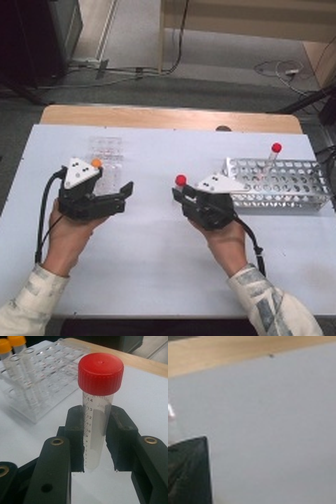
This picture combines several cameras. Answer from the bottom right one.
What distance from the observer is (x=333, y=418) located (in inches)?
13.55

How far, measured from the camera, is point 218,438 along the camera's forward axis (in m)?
0.32

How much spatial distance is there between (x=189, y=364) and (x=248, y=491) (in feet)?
0.70

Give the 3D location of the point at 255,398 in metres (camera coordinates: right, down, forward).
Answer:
(0.005, -0.021, 0.365)

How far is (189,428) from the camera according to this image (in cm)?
33.1

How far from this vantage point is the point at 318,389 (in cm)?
37.7

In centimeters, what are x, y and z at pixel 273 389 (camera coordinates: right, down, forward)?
(2.3, -3.0, 37.5)

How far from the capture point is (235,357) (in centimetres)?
45.7

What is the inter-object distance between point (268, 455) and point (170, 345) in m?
0.23

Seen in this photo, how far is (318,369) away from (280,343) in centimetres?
9.7

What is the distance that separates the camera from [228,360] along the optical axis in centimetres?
45.1

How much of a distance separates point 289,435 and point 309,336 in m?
0.22

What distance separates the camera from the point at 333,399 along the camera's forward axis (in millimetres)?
365

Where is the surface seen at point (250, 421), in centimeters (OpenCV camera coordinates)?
(0.0, 0.2, 33.8)

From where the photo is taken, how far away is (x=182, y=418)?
0.34 metres

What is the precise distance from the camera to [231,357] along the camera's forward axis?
1.496 feet
